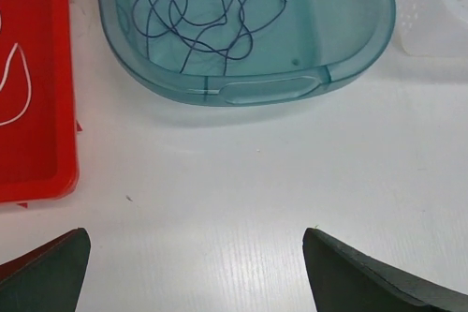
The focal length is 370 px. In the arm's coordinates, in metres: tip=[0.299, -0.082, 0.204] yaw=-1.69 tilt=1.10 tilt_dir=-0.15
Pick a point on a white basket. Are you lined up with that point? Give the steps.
White basket: at (441, 4)
Spot straight below the gripper: (185, 259)
Offset right in the picture ≈ 0.206 m
Offset up in the picture ≈ 0.201 m
Picture right, in the arm's axes = (cos(yaw), sin(yaw)) = (cos(-1.69), sin(-1.69)) = (-0.119, -0.993)
Picture up, in the arm's axes = (-sin(yaw), cos(yaw)) = (0.993, -0.119)
Move = offset right × picture right + offset up × picture up = 0.206 × (-0.119, -0.993) + 0.201 × (0.993, -0.119) = (0.175, -0.228) m
Goal = tip + move = (0.299, -0.082) + (0.175, -0.228) = (0.474, -0.310) m
Distance to move = √(0.175² + (-0.228)²) = 0.287 m
Lined up (within 0.02 m)? 0.287 ≥ 0.02, so no
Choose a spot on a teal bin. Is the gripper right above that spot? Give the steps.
Teal bin: at (213, 35)
Spot straight below the gripper: (185, 259)
Offset right in the picture ≈ 0.029 m
Offset up in the picture ≈ 0.231 m
Picture right, in the arm's axes = (cos(yaw), sin(yaw)) = (cos(-1.69), sin(-1.69)) = (-0.119, -0.993)
Picture up, in the arm's axes = (-sin(yaw), cos(yaw)) = (0.993, -0.119)
Move = offset right × picture right + offset up × picture up = 0.029 × (-0.119, -0.993) + 0.231 × (0.993, -0.119) = (0.226, -0.056) m
Goal = tip + move = (0.299, -0.082) + (0.226, -0.056) = (0.525, -0.138) m
Distance to move = √(0.226² + (-0.056)²) = 0.233 m
Lined up (within 0.02 m)? 0.233 ≥ 0.02, so no
